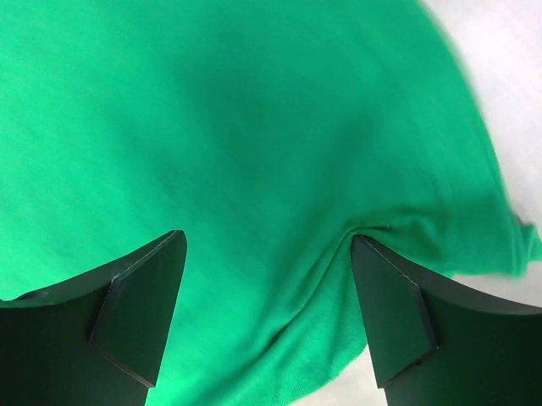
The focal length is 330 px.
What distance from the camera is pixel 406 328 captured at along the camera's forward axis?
0.091 metres

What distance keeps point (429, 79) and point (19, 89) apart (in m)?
0.179

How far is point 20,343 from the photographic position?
55mm

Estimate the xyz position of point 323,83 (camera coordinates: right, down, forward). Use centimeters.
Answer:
(2.0, -4.6, 12.8)

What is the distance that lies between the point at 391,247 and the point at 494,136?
0.059 m

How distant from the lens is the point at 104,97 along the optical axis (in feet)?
0.482

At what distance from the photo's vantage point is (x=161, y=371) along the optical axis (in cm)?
20.7

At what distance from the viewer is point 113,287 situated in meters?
0.086

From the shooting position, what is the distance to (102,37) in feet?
0.449

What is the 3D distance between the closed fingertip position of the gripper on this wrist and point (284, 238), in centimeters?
1.2

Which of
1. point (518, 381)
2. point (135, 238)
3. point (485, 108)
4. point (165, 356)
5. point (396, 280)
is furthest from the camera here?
point (165, 356)

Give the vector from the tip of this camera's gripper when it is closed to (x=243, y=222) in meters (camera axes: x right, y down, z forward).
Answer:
(-0.011, -0.008, 0.008)

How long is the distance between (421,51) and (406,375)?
0.352ft

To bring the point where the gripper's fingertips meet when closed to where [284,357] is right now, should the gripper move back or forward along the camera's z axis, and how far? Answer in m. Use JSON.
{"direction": "forward", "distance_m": 0.031}

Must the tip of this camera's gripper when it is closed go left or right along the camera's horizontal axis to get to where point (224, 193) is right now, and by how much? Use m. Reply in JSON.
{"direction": "left", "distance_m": 0.019}

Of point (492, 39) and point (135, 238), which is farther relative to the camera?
point (135, 238)

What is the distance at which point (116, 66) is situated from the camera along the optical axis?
0.461 feet

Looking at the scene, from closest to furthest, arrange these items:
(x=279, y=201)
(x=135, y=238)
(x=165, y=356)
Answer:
(x=279, y=201), (x=135, y=238), (x=165, y=356)

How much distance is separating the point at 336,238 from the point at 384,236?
0.83 inches

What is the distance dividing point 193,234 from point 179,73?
7.5 centimetres

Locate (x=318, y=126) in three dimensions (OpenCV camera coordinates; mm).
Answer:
(19, -31, 135)

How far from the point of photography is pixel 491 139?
12.5 centimetres

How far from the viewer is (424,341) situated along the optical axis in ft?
0.262

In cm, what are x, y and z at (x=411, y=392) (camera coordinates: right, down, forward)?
(3.7, 5.1, 8.8)

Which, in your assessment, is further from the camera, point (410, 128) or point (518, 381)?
point (410, 128)

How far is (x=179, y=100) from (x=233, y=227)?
0.205ft
